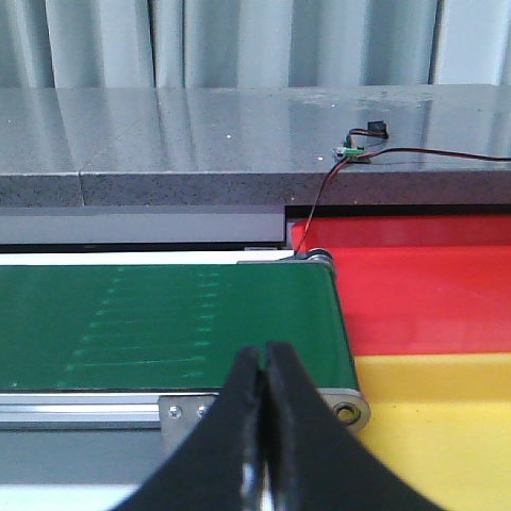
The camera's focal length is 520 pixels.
Input: I need the offset from my fingertips to the yellow plastic tray seen at column 489, row 430 along my own left/right, up/down and forward/back axes. Use inches.
Output: Approximately 5.7 inches right, 6.5 inches down and 7.2 inches forward.
Input: How far does the arm still need to advance before the fingertips are even with the red plastic tray seen at column 429, row 284, in inches?
Output: About 14.8 inches.
Input: Say whether the red plastic tray seen at column 429, row 284 is left of the gripper. Yes or no?
Output: no
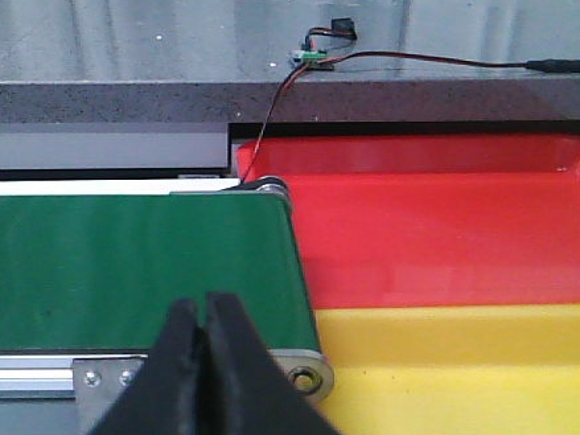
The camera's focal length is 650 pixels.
Input: I need the offset from my fingertips to the yellow plastic tray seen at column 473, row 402 along my own left/right, up/down and forward/back axes. Use inches.
Output: Approximately 5.5 inches right, 6.5 inches down and 7.2 inches forward.
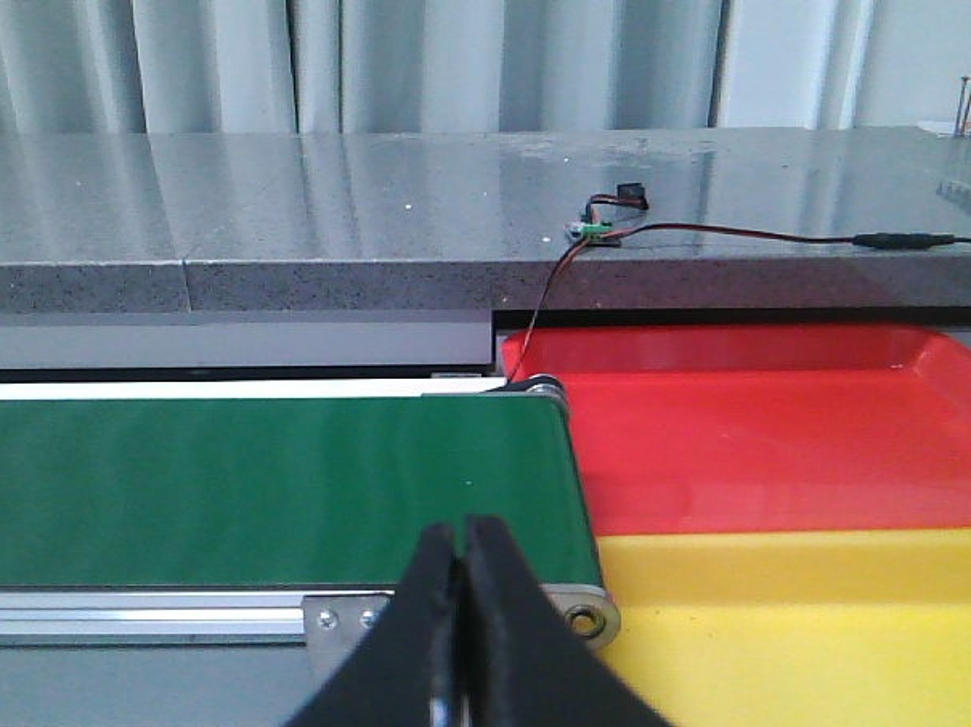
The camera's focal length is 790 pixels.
Input: I need the offset from my fingertips to the yellow plastic tray seen at column 808, row 650 along my own left/right, up/down and forward/back axes. Use inches.
Output: Approximately 5.8 inches right, 6.5 inches down and 7.2 inches forward.
